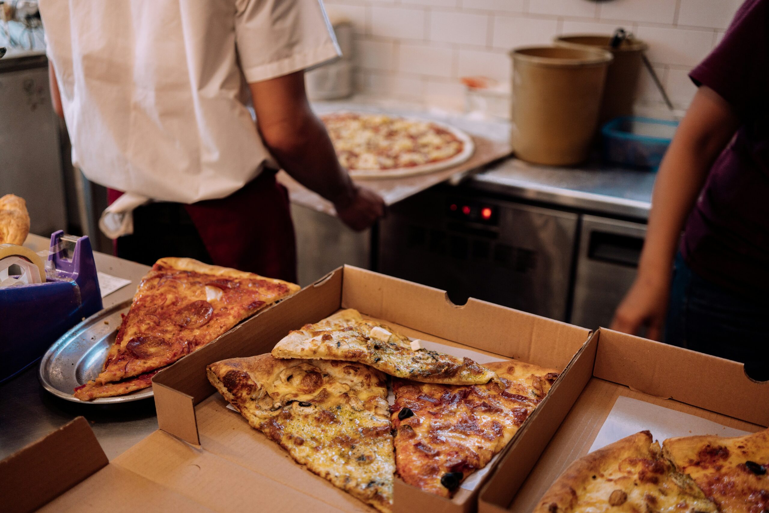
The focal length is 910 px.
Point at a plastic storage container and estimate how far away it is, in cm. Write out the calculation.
Pixel: (557, 103)
Opposite edges: (543, 163), (567, 47)
Size in pixels = sqrt((567 - 543)^2 + (163 - 47)^2) = 118 px
True size ≈ 31.8 cm
Depth = focal length * true size / size in pixels = 910 * 31.8 / 118 = 245.2 cm
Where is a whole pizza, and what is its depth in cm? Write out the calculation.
Pixel: (394, 145)
Opposite edges: (331, 138), (471, 151)
Size in pixels = sqrt((471 - 331)^2 + (151 - 138)^2) = 141 px
True size ≈ 41.6 cm
Depth = focal length * true size / size in pixels = 910 * 41.6 / 141 = 268.5 cm
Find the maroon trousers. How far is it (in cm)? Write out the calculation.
Pixel: (220, 230)
Opposite edges: (117, 241), (292, 230)
Size in pixels = sqrt((292 - 117)^2 + (241 - 230)^2) = 175 px
True size ≈ 37.0 cm
Depth = focal length * true size / size in pixels = 910 * 37.0 / 175 = 192.4 cm
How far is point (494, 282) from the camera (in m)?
2.56
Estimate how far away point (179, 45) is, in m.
1.68
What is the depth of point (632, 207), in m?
2.23
